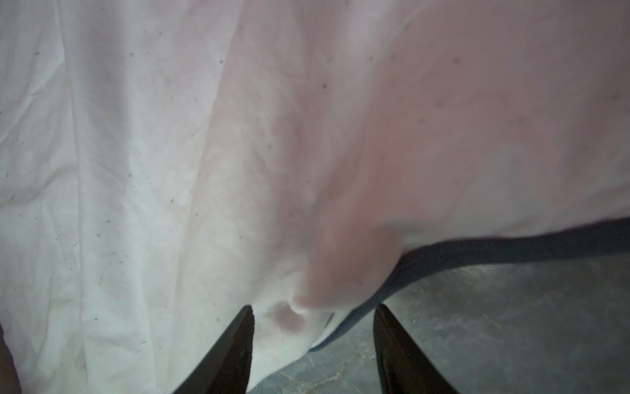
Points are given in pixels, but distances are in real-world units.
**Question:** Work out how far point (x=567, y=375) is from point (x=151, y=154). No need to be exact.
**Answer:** roughly 248 mm

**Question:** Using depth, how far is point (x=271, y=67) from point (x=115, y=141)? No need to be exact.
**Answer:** roughly 129 mm

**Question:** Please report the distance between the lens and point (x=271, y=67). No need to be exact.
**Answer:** roughly 114 mm

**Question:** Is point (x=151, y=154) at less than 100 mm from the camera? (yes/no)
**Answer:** no

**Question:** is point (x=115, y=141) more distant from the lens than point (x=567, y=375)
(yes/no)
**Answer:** yes

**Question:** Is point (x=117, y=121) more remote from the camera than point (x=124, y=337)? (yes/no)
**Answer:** no

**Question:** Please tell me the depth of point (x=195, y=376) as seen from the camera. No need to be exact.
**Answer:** roughly 60 mm

